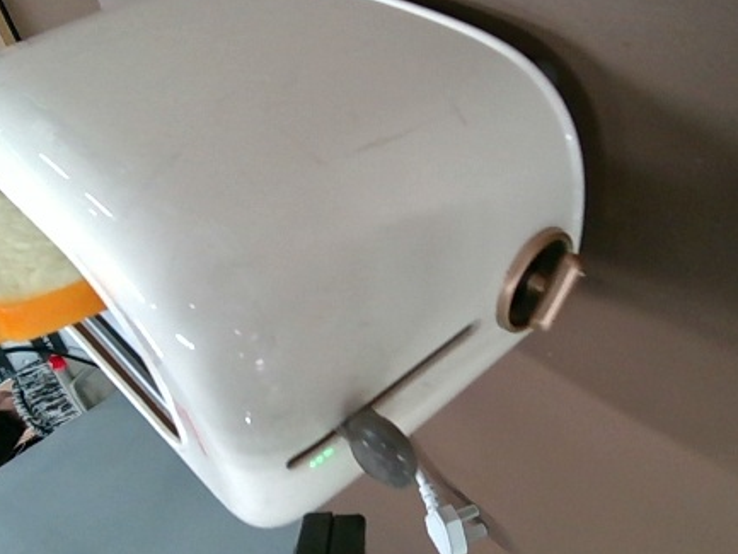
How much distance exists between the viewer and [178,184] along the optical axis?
175 mm

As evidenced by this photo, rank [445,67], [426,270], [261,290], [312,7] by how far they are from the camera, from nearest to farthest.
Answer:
[261,290]
[426,270]
[445,67]
[312,7]

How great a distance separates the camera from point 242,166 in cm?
18.0

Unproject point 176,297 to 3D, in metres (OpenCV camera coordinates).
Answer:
(-0.047, 0.005, 0.162)

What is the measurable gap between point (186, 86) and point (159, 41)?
0.133 feet

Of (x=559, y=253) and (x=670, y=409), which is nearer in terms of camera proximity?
(x=559, y=253)

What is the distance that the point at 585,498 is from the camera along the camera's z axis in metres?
0.35

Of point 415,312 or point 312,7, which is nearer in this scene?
point 415,312

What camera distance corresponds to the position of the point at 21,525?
161.9 centimetres

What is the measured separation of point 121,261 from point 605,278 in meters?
0.18

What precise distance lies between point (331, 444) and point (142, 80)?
0.430 ft

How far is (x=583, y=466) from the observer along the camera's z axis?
338 mm

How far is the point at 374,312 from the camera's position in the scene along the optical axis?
0.18m

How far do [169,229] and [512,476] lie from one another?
30.4 centimetres

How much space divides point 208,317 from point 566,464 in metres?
0.26

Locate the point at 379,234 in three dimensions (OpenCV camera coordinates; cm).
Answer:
(0.3, -1.1, 17.8)

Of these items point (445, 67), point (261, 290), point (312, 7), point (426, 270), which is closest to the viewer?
point (261, 290)

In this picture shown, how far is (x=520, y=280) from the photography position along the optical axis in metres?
0.22

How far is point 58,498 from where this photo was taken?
1.67 meters

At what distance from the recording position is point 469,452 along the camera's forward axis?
0.43 meters

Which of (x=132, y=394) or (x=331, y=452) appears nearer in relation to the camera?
(x=331, y=452)

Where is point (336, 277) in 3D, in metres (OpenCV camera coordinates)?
(-0.008, 0.000, 0.171)

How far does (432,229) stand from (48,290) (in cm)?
11.4
